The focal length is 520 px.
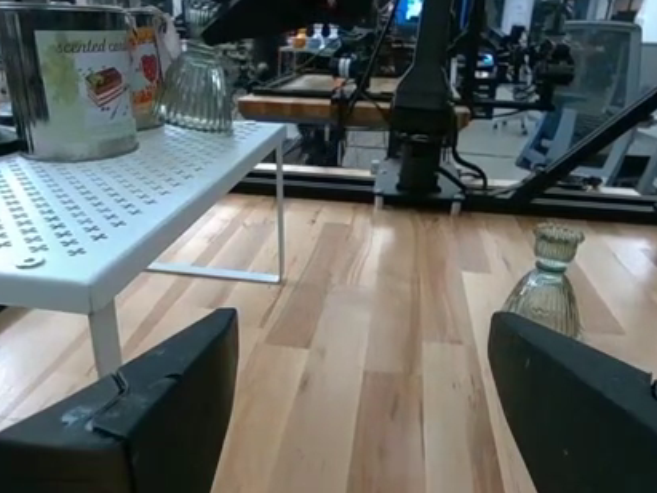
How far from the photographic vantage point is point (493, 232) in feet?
2.170

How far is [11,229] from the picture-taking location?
0.230 meters

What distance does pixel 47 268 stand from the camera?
0.642 feet

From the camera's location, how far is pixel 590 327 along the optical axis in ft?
1.501

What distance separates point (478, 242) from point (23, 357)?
0.489 m

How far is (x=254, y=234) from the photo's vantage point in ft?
2.035

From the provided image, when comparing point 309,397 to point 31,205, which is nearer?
point 31,205

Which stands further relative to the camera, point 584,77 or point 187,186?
point 584,77

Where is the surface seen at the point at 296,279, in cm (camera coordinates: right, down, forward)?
(-3.2, 3.3, 51.7)

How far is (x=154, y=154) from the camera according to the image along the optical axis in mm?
357

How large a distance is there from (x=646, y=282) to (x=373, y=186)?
373 millimetres

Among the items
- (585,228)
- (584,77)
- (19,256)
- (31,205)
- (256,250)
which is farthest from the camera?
(584,77)

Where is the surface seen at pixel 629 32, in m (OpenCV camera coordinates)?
(1.219, -0.865, 2.105)

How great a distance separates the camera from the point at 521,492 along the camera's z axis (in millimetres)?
290

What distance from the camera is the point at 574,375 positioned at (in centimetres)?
7.8

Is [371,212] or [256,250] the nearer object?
[256,250]

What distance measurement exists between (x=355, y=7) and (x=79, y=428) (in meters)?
0.355

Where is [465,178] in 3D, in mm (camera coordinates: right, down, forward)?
(205, -101, 778)

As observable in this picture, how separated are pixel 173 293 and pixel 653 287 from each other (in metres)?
0.484

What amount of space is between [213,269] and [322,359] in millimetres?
182

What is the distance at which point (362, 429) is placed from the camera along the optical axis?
0.328 m

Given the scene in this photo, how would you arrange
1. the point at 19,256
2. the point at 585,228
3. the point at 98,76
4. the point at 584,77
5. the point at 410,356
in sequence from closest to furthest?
the point at 19,256 → the point at 98,76 → the point at 410,356 → the point at 585,228 → the point at 584,77

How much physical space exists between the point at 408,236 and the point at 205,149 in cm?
33.0
